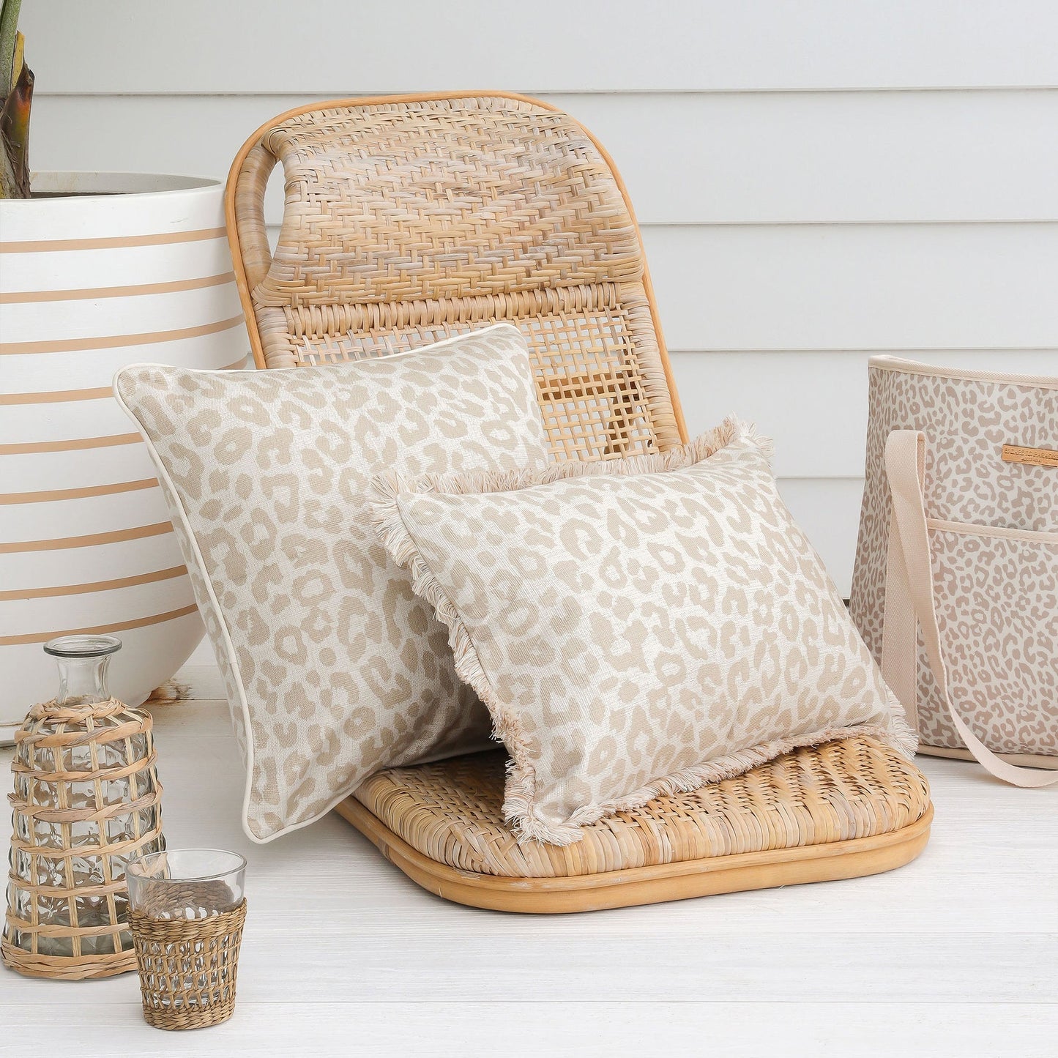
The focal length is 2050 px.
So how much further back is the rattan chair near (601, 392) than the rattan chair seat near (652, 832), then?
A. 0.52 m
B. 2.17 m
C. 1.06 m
A. 0.52 m
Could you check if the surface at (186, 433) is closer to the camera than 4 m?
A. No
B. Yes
B. Yes
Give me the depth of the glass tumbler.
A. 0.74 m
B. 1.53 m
B. 1.53 m
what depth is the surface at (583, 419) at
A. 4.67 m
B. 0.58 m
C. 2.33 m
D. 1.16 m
C. 2.33 m
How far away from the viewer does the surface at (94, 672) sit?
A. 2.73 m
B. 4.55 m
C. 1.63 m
C. 1.63 m
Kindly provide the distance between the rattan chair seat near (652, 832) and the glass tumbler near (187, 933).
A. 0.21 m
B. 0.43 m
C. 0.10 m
B. 0.43 m
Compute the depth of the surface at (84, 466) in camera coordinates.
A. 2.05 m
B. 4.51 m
A. 2.05 m
